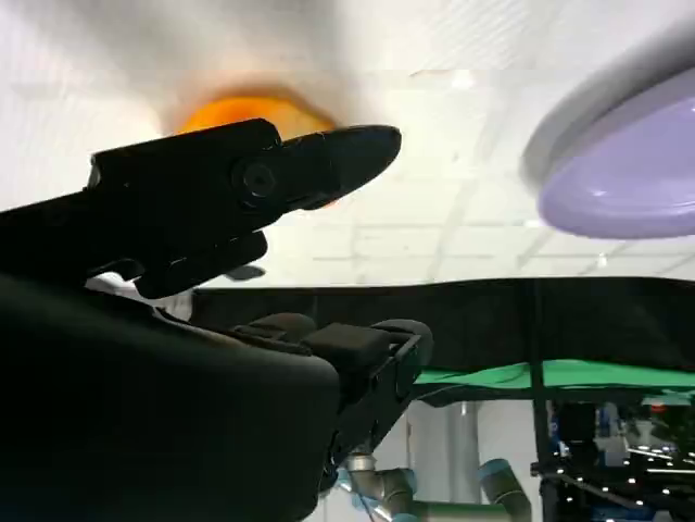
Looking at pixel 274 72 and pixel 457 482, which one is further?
pixel 457 482

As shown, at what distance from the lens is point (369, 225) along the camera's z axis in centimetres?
36.9

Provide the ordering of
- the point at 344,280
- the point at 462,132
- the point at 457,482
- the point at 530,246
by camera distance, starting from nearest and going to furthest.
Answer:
the point at 462,132 → the point at 530,246 → the point at 344,280 → the point at 457,482

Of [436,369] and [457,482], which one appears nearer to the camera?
[436,369]

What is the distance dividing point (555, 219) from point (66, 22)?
0.281m

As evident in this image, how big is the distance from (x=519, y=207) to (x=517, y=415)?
55.81 inches

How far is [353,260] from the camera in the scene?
0.457m

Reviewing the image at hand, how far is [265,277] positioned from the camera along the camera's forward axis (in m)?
0.524

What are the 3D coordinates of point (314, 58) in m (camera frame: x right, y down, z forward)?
(-0.015, -0.094, 0.193)

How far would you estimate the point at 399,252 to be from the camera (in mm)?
432

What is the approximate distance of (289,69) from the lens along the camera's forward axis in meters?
0.199

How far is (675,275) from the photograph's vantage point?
0.477m

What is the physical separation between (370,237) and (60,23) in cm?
27.0

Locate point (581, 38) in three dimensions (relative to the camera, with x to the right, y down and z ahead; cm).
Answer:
(9.9, -9.6, 17.8)

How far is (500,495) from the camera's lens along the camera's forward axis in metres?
1.241

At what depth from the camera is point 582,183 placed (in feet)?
0.853

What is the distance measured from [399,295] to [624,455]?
4.759 m
